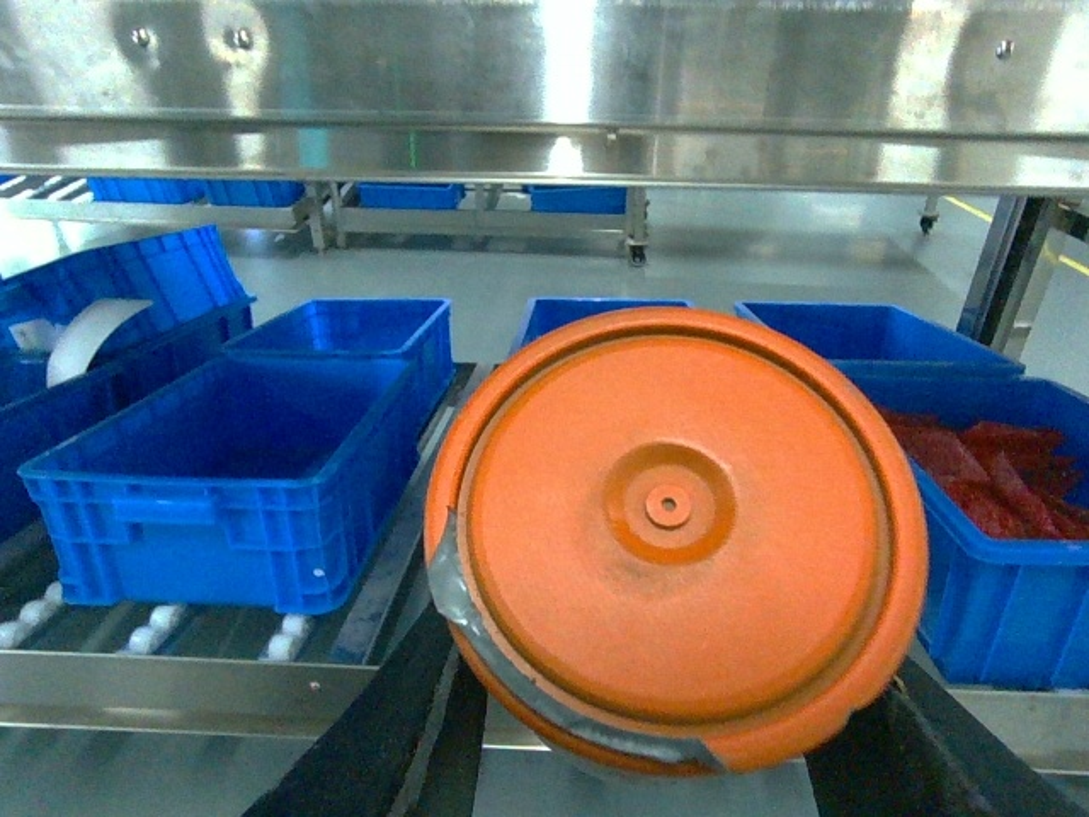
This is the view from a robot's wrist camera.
toward the large blue crate at pixel (247, 485), the camera-relative depth direction for the orange cap at pixel (686, 506): farther
Which way the orange cap at pixel (686, 506) moves to reach the large blue crate at pixel (247, 485), left or right in the image: left.
